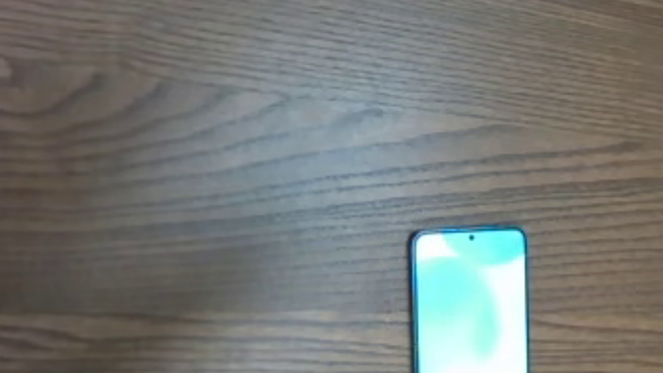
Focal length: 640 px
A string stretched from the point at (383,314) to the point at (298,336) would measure 2.0 inches.
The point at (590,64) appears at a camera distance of 16.2 inches.
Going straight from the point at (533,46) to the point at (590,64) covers 1.7 inches.
